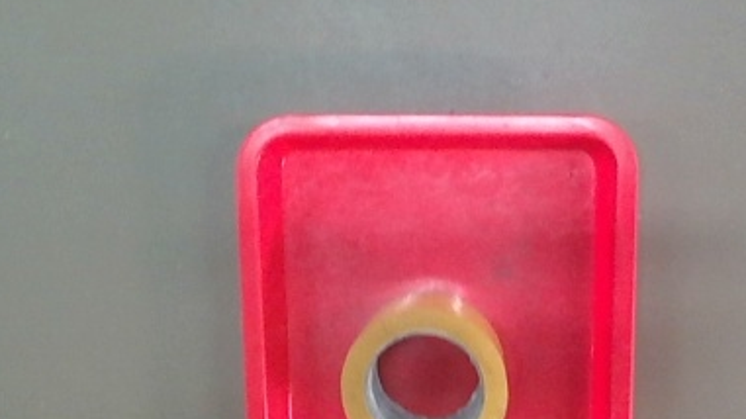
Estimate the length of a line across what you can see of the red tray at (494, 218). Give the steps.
True size ≈ 26.2 cm
Edges: (247, 351), (631, 351)
Size in pixels = 631 - 247 = 384 px
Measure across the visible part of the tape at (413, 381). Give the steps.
True size ≈ 10.9 cm
Edges: (341, 381), (506, 381)
Size in pixels = 506 - 341 = 165 px
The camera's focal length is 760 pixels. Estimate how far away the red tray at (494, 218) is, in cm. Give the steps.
Distance = focal length * true size / size in pixels = 760 * 26.2 / 384 = 51.9 cm
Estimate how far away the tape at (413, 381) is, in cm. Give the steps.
Distance = focal length * true size / size in pixels = 760 * 10.9 / 165 = 50.2 cm
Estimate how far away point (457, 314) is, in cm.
51.4
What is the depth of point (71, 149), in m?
0.524
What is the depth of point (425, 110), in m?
0.524
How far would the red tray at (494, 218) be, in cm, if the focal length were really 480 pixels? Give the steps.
Distance = focal length * true size / size in pixels = 480 * 26.2 / 384 = 32.8 cm
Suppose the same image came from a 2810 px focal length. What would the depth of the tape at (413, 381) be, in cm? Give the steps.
Distance = focal length * true size / size in pixels = 2810 * 10.9 / 165 = 185.6 cm
